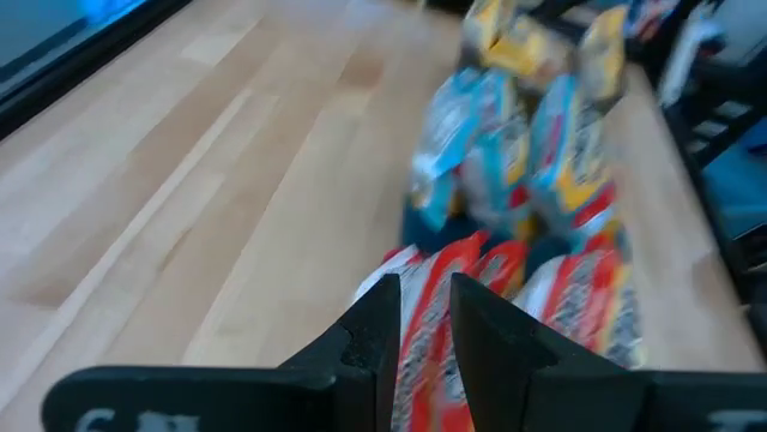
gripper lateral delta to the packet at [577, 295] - right: 8.0 cm
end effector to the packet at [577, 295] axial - 6.4 cm
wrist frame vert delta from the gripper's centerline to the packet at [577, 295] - down: 4.1 cm
